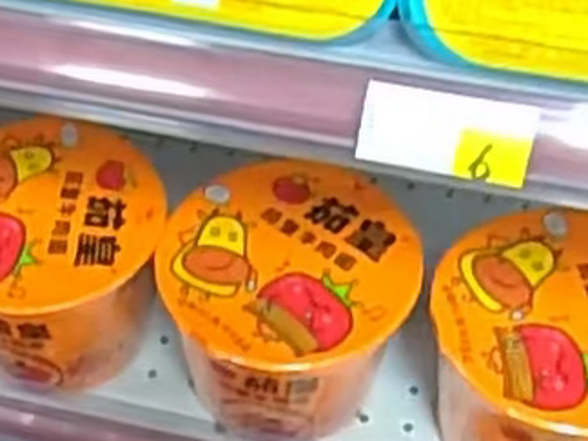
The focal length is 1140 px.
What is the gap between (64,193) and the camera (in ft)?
1.998

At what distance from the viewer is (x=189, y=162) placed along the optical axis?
62.4cm

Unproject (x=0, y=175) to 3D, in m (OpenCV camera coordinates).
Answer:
(-0.161, -0.025, 0.616)

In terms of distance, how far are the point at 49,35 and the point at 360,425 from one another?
27.4 centimetres

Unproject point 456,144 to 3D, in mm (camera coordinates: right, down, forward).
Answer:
(58, -27, 417)

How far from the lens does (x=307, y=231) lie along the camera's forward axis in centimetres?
60.0

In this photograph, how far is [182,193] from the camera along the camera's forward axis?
615 millimetres

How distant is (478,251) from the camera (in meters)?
0.593

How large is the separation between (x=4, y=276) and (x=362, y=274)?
0.183 m

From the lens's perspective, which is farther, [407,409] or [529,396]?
[407,409]

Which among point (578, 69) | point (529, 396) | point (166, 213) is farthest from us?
point (166, 213)

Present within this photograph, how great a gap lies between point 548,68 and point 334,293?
0.199 meters

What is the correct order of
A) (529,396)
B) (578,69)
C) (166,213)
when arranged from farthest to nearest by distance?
1. (166,213)
2. (529,396)
3. (578,69)

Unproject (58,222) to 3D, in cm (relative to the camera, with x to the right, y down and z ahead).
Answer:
(-12.4, 0.1, 59.7)

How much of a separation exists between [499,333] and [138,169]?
21.0 cm

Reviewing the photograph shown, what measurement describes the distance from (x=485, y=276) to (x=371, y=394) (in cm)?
11.3

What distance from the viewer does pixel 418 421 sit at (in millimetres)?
647

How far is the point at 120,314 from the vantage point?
62.8 cm

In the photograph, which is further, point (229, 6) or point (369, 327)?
point (369, 327)

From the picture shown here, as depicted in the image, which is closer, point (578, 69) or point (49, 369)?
point (578, 69)

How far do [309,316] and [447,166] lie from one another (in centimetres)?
16.6

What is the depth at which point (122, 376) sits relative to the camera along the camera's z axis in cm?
65.5

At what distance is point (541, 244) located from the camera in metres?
0.598
